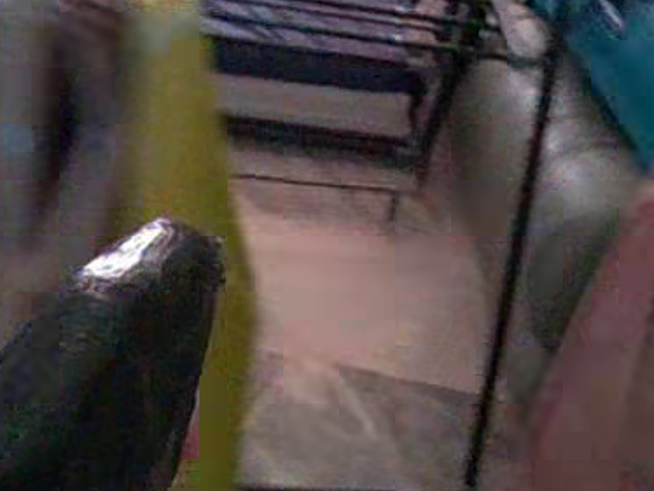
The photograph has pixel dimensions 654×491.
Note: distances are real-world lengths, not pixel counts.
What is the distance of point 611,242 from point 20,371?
62.8cm

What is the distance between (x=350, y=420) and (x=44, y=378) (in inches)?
35.83

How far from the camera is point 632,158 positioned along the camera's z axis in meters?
0.679

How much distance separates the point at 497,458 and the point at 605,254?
1.335 feet

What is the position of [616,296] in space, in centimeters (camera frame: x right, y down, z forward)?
(25.6, 4.6, 61.0)

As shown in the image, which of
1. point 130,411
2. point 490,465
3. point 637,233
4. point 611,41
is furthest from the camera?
point 490,465

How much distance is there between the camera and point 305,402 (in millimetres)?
962

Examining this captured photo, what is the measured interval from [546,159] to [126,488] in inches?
28.86

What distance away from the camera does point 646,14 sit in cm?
68.6

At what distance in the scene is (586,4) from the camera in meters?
0.808

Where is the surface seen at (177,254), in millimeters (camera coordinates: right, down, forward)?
(-18, 1, 90)

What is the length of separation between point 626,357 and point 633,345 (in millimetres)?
12

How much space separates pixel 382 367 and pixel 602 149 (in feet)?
1.506

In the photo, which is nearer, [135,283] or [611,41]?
[135,283]

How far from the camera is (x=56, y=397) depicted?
0.066m

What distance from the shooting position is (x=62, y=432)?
2.53 inches

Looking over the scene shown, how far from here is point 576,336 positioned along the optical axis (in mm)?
681

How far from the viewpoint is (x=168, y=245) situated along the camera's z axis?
90 mm

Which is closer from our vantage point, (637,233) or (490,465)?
(637,233)

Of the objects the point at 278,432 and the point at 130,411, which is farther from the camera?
the point at 278,432

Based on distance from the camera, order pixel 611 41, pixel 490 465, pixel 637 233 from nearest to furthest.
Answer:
pixel 637 233
pixel 611 41
pixel 490 465

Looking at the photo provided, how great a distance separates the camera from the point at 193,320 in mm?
93

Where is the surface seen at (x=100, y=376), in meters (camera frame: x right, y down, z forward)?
(-0.021, 0.012, 0.069)
